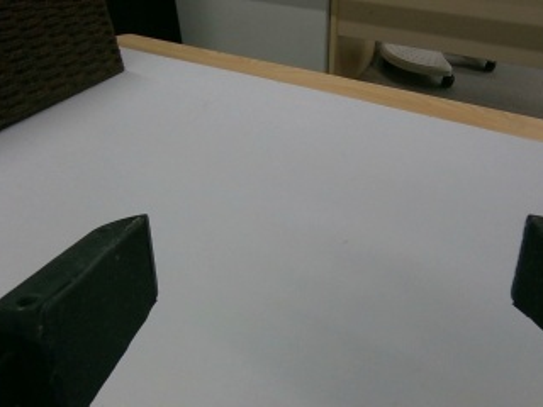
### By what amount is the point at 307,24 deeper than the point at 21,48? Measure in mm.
Roughly 1040 mm farther from the camera.

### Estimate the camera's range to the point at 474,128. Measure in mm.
The depth is 384 mm.

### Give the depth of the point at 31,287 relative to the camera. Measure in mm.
Roughly 64 mm from the viewpoint.

